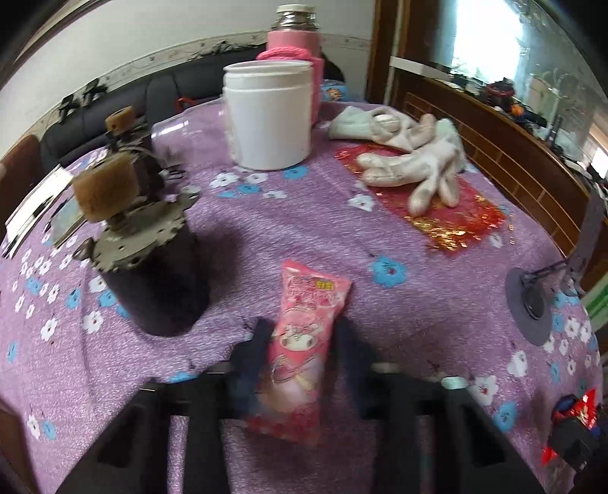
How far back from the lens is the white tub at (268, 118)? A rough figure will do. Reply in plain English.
The depth of the white tub at (268, 118) is 17 cm.
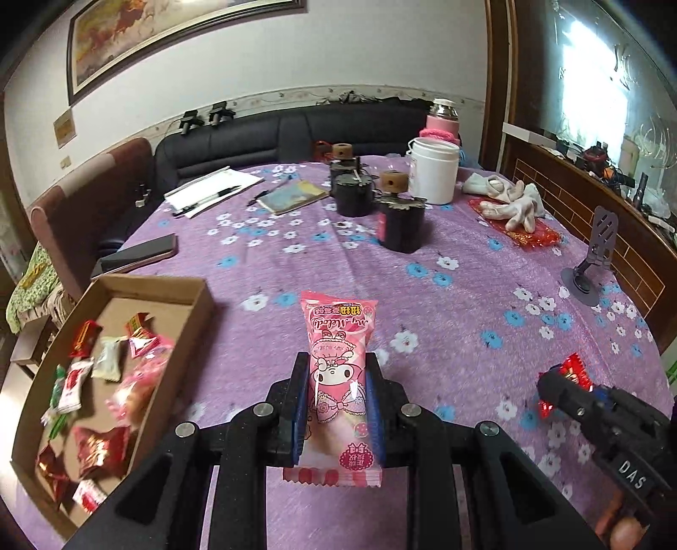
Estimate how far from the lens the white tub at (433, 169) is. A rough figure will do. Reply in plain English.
From the lens, the white tub at (433, 169) is about 37 cm away.
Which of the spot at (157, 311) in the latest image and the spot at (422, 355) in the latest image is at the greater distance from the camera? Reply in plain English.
Between the spot at (422, 355) in the latest image and the spot at (157, 311) in the latest image, the one that lies farther from the camera is the spot at (157, 311) in the latest image.
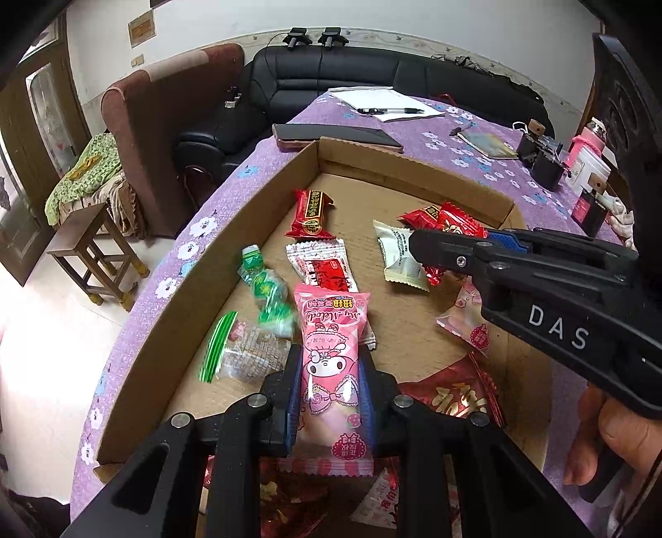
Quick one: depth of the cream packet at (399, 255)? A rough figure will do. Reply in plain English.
In camera coordinates, the cream packet at (399, 255) has a depth of 16 cm.
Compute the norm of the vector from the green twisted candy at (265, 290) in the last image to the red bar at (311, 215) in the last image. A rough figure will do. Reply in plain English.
The straight-line distance between the green twisted candy at (265, 290) in the last image and the red bar at (311, 215) in the last image is 7 cm.
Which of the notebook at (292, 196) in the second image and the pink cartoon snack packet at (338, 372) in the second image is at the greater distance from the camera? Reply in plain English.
Seen from the camera, of the notebook at (292, 196) in the second image and the pink cartoon snack packet at (338, 372) in the second image the further one is the notebook.
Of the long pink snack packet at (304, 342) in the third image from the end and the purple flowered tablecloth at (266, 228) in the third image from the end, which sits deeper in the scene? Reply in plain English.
Between the purple flowered tablecloth at (266, 228) in the third image from the end and the long pink snack packet at (304, 342) in the third image from the end, the one that lies farther from the camera is the purple flowered tablecloth.
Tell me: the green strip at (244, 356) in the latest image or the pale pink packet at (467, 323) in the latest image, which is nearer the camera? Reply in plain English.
Out of the green strip at (244, 356) in the latest image and the pale pink packet at (467, 323) in the latest image, closest to the camera is the green strip.
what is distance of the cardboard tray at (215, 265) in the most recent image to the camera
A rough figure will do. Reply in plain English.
The depth at the cardboard tray at (215, 265) in the most recent image is 14 cm.
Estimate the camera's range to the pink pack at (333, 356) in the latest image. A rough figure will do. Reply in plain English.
The depth at the pink pack at (333, 356) in the latest image is 11 cm.
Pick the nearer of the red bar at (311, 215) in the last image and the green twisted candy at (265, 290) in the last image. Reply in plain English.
Weighing the red bar at (311, 215) in the last image against the green twisted candy at (265, 290) in the last image for camera distance, the nearer is the green twisted candy.
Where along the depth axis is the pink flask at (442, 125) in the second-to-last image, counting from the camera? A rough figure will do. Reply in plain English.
The estimated depth of the pink flask at (442, 125) in the second-to-last image from the camera is 40 cm.
